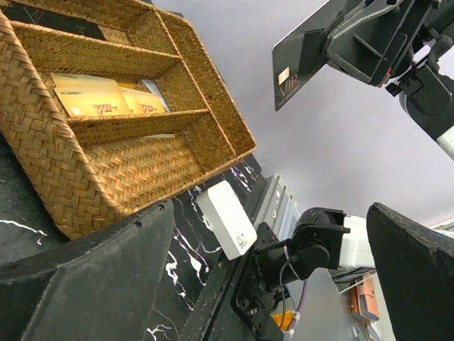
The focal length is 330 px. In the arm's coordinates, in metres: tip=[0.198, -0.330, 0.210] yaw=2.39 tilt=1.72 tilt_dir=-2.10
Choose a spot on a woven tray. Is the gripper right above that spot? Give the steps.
Woven tray: pixel (4, 45)
Spot straight below the gripper: (13, 334)
Offset right in the image ~ -0.140 m
Offset up in the image ~ 0.136 m
Image right, in the arm's axes = (cos(yaw), sin(yaw)) = (cos(2.39), sin(2.39)) = (-0.731, 0.683)
Image up, in the arm's axes = (-sin(yaw), cos(yaw)) = (-0.683, -0.731)
Move = offset right * image right + offset up * image up = -0.140 * (-0.731, 0.683) + 0.136 * (-0.683, -0.731) = (0.009, -0.195) m
Target = tip + move = (0.198, -0.330) + (0.009, -0.195) = (0.207, -0.525) m
Distance to move = sqrt(0.009**2 + (-0.195)**2) = 0.195 m
Lined up (within 0.02 m)? 0.195 >= 0.02, so no
